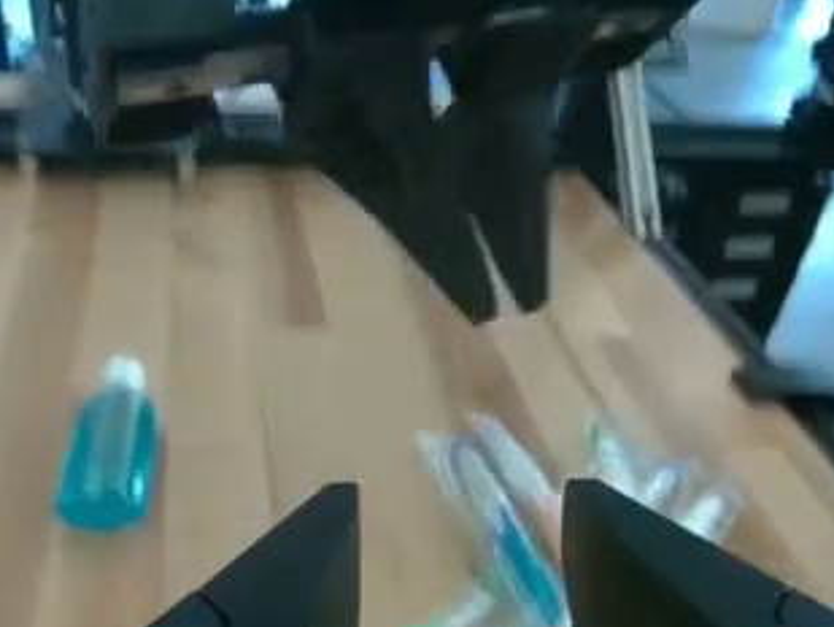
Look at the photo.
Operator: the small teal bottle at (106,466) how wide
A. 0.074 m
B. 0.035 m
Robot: B. 0.035 m
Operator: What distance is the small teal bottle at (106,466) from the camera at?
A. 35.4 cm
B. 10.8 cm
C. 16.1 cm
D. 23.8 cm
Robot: A. 35.4 cm
